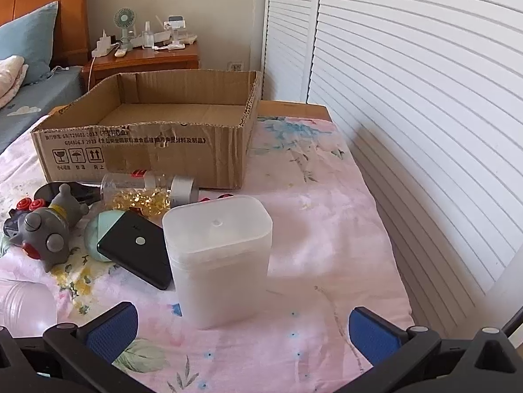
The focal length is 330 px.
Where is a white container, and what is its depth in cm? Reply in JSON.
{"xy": [217, 242], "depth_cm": 18.8}
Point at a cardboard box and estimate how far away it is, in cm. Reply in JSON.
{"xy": [202, 144], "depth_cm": 31.7}
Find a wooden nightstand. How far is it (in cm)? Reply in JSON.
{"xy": [139, 60], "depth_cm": 111.0}
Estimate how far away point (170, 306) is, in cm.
24.8
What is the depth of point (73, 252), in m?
0.283
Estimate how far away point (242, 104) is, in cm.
52.7
